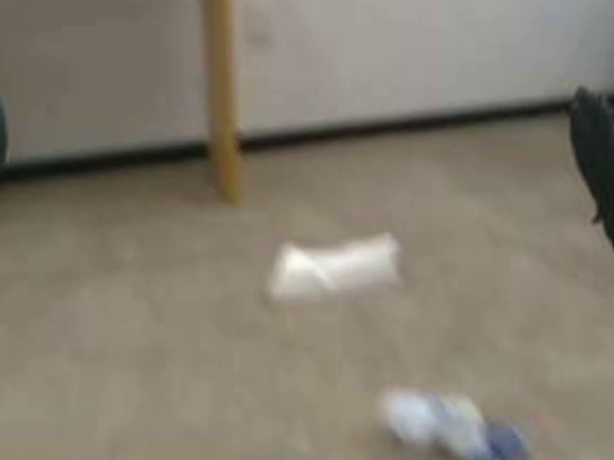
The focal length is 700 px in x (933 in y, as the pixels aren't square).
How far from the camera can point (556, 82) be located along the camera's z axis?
2.53m

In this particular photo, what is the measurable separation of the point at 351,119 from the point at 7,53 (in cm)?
112.8

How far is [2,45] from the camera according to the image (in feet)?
6.76

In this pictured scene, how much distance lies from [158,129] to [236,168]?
1.623ft

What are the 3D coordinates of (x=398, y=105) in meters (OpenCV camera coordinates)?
(0.307, -0.323, 2.394)

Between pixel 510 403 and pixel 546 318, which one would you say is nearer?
pixel 510 403

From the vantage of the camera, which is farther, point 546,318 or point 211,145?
point 211,145

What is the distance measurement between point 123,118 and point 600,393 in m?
1.57

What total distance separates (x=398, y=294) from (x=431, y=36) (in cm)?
119.0

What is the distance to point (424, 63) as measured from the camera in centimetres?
239.2

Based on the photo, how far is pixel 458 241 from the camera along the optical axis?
1.59 meters

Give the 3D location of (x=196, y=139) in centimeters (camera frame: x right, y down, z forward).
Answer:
(-36.3, -22.4, 225.6)

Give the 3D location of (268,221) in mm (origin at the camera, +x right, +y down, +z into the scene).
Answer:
(-99, -19, 1736)

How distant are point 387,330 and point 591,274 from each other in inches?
17.73

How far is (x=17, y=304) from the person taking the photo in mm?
1377

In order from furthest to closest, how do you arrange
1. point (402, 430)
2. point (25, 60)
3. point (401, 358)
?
point (25, 60), point (401, 358), point (402, 430)

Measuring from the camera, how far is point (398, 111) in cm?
239.7

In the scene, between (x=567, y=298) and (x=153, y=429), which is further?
(x=567, y=298)

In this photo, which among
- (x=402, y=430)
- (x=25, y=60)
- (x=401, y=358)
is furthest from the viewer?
(x=25, y=60)

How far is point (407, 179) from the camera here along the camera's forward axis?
199.0 cm

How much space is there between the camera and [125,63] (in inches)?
85.34

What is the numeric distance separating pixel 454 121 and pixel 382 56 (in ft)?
1.02

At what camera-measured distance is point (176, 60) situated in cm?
220.7
